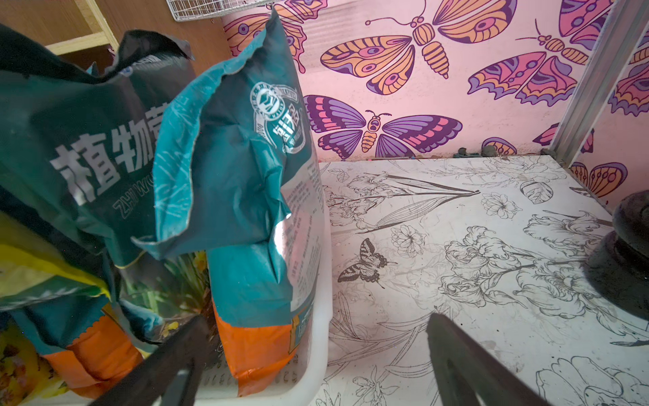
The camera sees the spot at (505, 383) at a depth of 61 mm.
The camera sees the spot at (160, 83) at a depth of 167 mm.
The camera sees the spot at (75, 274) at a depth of 139 mm.
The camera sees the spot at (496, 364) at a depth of 67 mm.
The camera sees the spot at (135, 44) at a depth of 157 mm.
